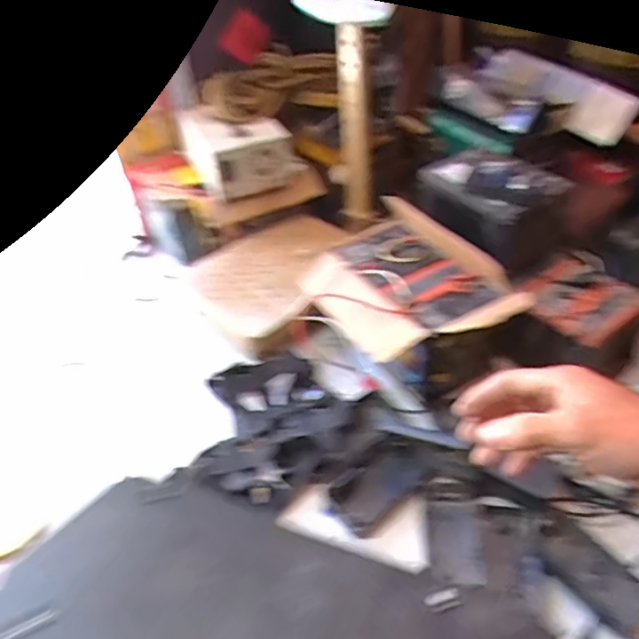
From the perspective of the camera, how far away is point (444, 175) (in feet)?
3.190

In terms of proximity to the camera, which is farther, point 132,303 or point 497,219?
point 132,303

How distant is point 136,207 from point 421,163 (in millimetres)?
750

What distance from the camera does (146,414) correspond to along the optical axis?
1.098 meters

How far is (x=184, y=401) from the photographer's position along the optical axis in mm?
1097

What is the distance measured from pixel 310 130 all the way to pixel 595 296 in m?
0.751

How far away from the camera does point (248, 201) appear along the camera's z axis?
1.268 metres

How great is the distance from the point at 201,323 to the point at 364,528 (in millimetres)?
548

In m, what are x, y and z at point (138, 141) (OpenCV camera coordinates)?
(-0.457, -0.448, 1.325)

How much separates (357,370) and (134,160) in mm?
810

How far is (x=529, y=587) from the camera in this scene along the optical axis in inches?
29.84

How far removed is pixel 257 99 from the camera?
1.334 metres

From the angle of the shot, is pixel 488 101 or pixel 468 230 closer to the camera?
pixel 468 230

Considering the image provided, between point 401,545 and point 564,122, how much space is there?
2.746ft

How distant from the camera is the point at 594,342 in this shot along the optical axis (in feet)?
3.080

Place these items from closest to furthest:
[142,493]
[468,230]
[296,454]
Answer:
[142,493] < [296,454] < [468,230]

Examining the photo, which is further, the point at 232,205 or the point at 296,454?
the point at 232,205

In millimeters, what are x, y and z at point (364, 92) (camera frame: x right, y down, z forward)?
(91, -462, 1071)

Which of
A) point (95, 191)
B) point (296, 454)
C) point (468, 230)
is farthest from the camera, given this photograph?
point (95, 191)

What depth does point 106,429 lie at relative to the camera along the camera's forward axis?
42.89 inches

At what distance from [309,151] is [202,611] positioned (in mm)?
1276

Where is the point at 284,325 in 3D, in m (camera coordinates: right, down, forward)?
(-0.070, 0.012, 1.054)

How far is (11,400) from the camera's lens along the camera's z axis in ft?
3.623
